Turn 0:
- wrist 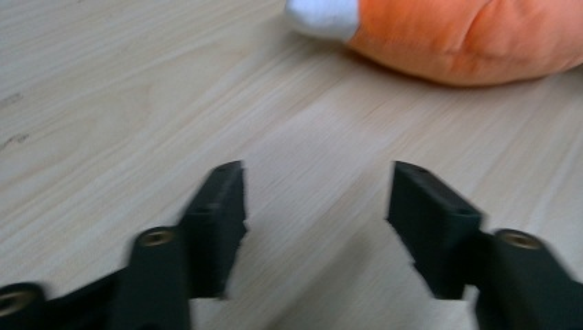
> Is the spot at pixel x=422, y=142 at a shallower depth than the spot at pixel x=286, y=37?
Yes.
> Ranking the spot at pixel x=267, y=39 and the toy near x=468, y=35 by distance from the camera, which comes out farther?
spot at pixel x=267, y=39
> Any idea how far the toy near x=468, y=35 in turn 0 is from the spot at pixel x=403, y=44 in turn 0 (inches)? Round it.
1
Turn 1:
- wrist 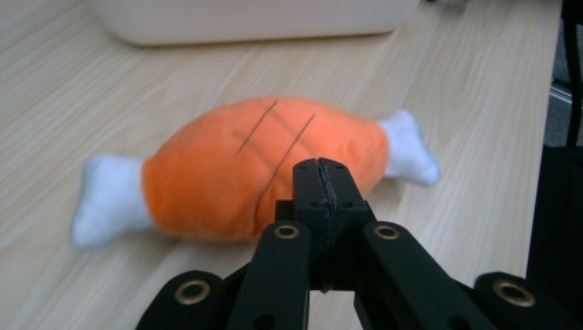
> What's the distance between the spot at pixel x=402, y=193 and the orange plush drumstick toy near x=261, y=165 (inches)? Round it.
4
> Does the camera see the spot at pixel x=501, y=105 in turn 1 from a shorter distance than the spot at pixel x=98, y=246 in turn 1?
No.
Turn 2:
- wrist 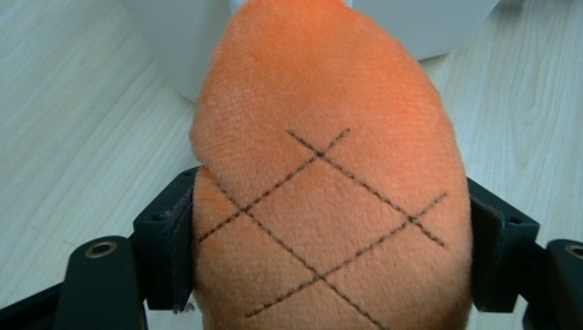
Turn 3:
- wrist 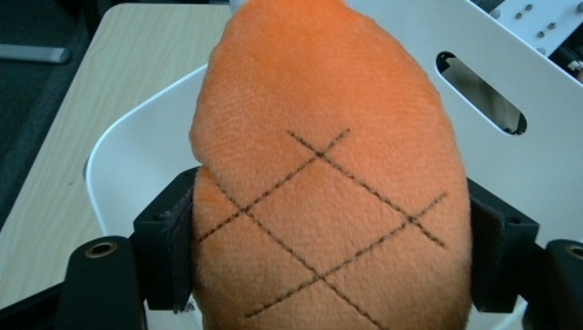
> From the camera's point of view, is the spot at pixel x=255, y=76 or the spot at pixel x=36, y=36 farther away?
spot at pixel x=36, y=36
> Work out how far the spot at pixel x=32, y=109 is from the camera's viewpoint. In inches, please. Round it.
46
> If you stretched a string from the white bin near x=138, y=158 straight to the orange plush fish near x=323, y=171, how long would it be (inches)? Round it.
6
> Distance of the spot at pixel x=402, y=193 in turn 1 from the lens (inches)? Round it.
8
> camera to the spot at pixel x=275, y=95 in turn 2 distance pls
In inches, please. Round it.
3
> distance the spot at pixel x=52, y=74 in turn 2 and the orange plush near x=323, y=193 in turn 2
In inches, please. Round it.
11
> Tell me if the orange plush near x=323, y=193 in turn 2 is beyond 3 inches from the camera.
No.
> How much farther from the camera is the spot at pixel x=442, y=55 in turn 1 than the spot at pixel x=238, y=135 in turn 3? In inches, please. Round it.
7
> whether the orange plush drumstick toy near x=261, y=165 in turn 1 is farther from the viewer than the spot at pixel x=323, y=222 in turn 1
Yes.
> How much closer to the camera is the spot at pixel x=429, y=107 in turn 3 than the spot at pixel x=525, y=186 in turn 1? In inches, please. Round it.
5
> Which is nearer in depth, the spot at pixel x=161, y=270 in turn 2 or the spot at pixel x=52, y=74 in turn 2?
spot at pixel x=161, y=270 in turn 2
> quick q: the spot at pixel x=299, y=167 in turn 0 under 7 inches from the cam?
Yes.
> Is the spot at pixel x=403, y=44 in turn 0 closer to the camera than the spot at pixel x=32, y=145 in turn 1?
Yes.
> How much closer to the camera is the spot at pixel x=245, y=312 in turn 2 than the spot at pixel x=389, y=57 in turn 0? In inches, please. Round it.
3
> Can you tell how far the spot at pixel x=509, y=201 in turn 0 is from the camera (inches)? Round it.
5
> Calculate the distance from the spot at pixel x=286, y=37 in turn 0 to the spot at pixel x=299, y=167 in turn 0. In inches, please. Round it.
3
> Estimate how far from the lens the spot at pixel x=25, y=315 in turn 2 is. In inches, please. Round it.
2
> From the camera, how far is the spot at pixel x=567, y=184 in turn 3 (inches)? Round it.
7
